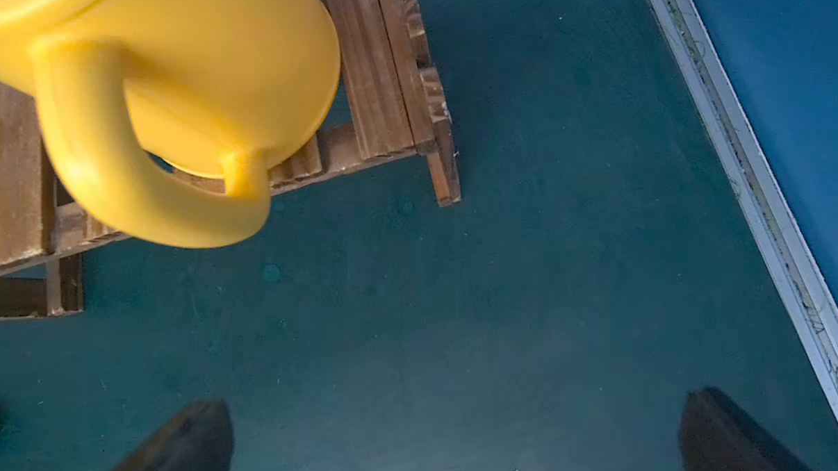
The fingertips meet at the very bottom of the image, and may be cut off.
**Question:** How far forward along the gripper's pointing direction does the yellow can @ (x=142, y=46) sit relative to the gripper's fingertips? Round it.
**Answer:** Roughly 0.05 m.

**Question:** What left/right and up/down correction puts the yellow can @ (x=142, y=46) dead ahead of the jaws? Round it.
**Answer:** Left 0.07 m, then up 0.06 m.

